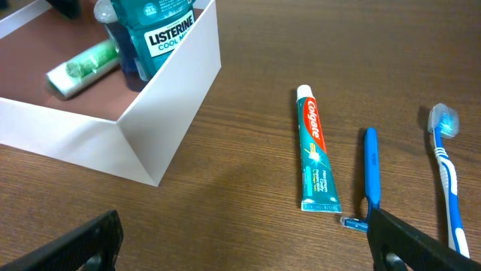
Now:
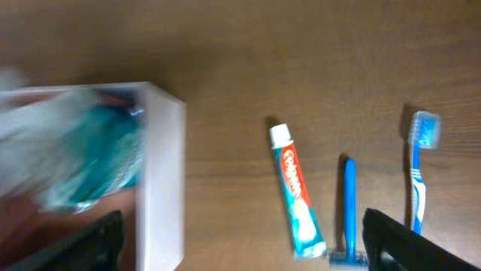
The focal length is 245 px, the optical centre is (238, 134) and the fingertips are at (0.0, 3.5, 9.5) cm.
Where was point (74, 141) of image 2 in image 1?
out of view
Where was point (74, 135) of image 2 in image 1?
out of view
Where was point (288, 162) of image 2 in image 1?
[309, 110]
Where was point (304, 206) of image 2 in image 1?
[321, 151]
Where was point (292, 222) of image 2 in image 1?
[305, 166]
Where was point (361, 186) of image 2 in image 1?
[382, 157]
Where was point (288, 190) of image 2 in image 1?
[306, 130]
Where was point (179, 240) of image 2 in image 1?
[171, 159]
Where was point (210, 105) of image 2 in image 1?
[243, 73]
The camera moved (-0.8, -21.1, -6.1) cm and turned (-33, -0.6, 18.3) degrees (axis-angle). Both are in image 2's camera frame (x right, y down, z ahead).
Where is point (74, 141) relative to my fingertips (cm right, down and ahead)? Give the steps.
In image 1: out of view, so can't triangulate
Depth by eye ≈ 16.5 cm
Right of the camera ≈ -11.2 cm
Down from the camera ≈ 0.5 cm
Offset = (right, down, depth) - fingertips = (-11.2, 0.5, 16.5) - (0.0, 3.5, 9.5) = (-11.2, -3.0, 7.0) cm
Between the fingers? no
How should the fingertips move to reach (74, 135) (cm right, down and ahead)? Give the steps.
In image 1: out of view, so can't triangulate
Depth by eye ≈ 16.7 cm
Right of the camera = (x - centre x) * depth / focal length = (74 - 238) * 16.7 / 245 = -11.2 cm
Down from the camera = (y - centre y) * depth / focal length = (135 - 134) * 16.7 / 245 = 0.1 cm
Offset = (right, down, depth) - fingertips = (-11.2, 0.1, 16.7) - (0.0, 3.5, 9.5) = (-11.2, -3.4, 7.2) cm
Between the fingers? no
